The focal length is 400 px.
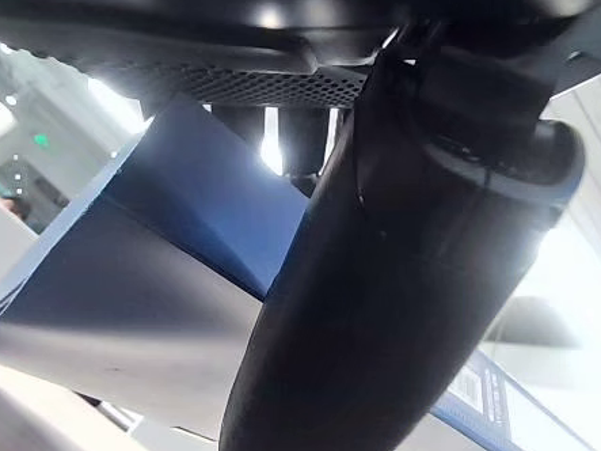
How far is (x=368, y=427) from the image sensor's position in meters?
0.062

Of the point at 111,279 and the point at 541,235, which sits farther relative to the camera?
the point at 111,279

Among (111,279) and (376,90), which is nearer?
(376,90)

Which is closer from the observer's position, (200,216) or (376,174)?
(376,174)

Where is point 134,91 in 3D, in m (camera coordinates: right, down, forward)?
(-0.036, -0.029, 0.090)

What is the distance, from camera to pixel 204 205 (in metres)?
0.097

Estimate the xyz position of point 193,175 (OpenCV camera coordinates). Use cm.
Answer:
(-2.6, -1.2, 9.9)

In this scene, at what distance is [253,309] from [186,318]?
0.062 ft

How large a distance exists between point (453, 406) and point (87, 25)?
128 millimetres

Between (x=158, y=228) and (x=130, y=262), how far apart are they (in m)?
0.013

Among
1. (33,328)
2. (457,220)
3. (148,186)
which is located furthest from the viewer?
(33,328)

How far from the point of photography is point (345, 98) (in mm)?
88

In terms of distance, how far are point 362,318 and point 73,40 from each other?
52 mm

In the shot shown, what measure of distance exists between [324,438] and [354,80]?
65mm

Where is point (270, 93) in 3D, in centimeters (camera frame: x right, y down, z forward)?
(-0.7, -2.9, 8.8)

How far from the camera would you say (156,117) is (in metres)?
0.101

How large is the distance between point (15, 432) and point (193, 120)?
0.203m

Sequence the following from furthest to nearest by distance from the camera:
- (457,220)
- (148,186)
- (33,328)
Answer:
(33,328)
(148,186)
(457,220)

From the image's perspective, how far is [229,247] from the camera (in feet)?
0.319

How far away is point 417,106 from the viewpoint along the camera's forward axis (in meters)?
0.047

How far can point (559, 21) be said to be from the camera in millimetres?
49

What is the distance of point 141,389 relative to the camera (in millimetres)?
154

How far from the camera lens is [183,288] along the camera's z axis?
3.86 inches
